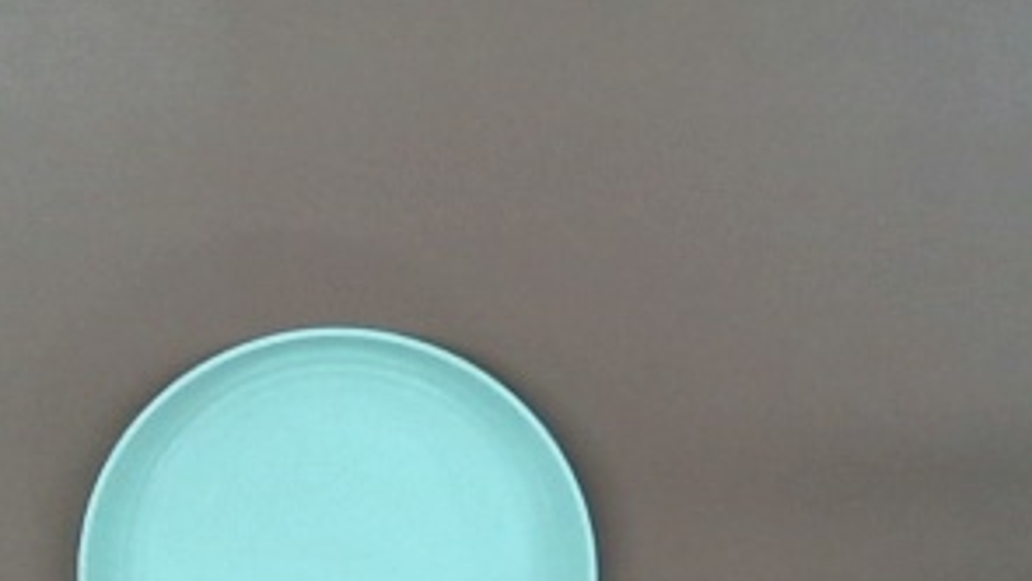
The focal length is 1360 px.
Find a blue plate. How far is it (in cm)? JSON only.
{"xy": [337, 558], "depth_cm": 53.7}
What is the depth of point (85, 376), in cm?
52.8
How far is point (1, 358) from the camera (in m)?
0.527
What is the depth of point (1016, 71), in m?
0.507
